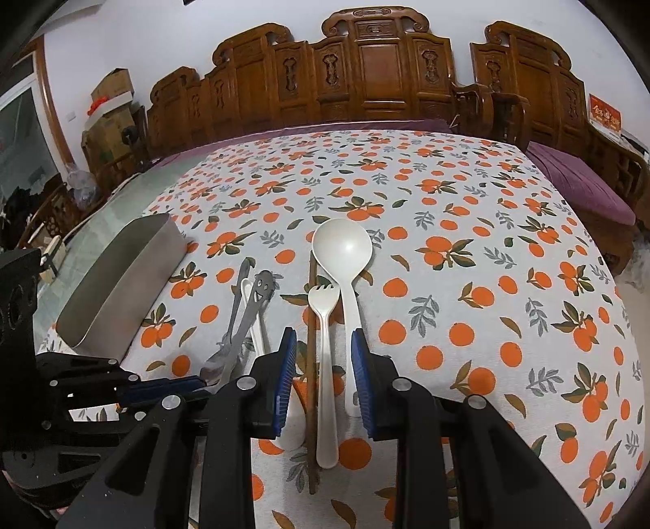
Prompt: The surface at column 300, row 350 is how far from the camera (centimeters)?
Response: approx. 18.1cm

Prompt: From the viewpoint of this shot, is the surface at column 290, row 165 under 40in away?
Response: yes

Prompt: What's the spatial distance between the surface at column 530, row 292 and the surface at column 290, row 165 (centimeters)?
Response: approx. 42.8cm

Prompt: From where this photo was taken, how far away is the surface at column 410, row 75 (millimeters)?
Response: approx. 837mm

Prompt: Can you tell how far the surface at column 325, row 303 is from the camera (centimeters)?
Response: approx. 18.5cm

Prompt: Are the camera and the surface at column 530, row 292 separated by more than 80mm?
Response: yes

